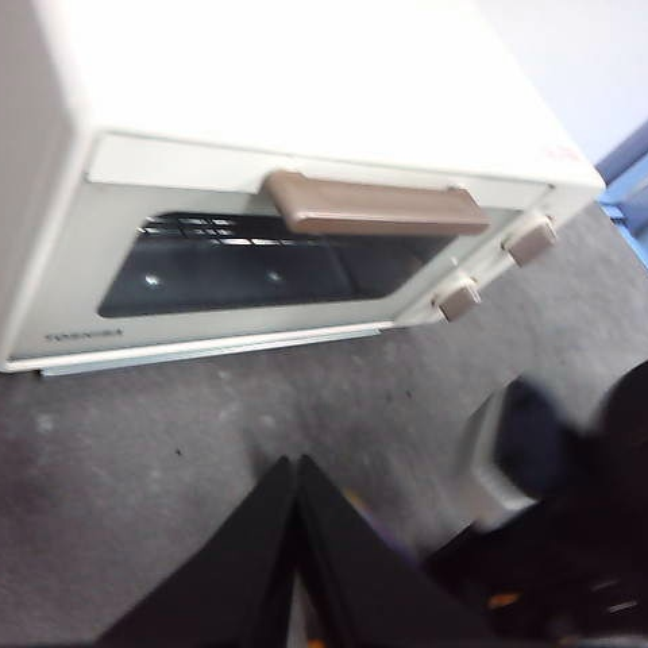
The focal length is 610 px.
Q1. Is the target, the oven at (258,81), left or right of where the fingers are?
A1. left

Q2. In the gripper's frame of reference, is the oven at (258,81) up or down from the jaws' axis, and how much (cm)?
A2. 7.6 up

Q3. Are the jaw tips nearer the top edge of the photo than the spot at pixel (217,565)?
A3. yes

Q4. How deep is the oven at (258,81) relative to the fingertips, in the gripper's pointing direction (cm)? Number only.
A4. 17.7

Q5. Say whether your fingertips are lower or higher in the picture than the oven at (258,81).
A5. lower

